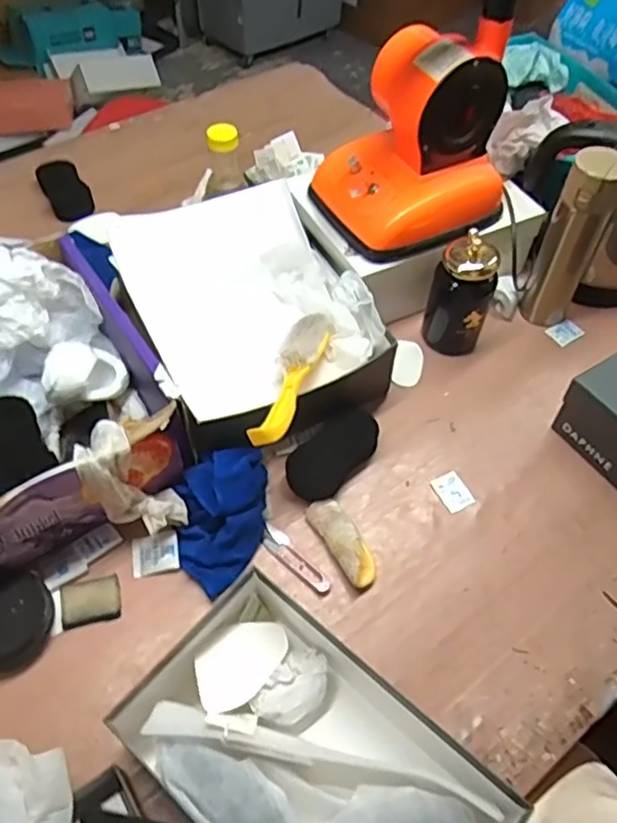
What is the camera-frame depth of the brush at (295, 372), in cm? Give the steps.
Opposite edges: (321, 314), (256, 447)
Physical size across the line of sight ≈ 16.3 cm
Apparent size = √((321 - 256)² + (447 - 314)²) = 148 px
Focal length ≈ 650 px
Distance = focal length · physical size / apparent size = 650 · 16.3 / 148 = 71.6 cm
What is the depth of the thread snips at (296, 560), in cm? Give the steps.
Opposite edges: (264, 531), (327, 594)
Physical size across the line of sight ≈ 9.6 cm
Apparent size = √((327 - 264)² + (594 - 531)²) = 89 px
Distance = focal length · physical size / apparent size = 650 · 9.6 / 89 = 70.1 cm
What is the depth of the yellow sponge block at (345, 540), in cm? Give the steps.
Opposite edges: (314, 503), (371, 586)
Physical size across the line of sight ≈ 11.0 cm
Apparent size = √((371 - 314)² + (586 - 503)²) = 101 px
Distance = focal length · physical size / apparent size = 650 · 11.0 / 101 = 70.8 cm
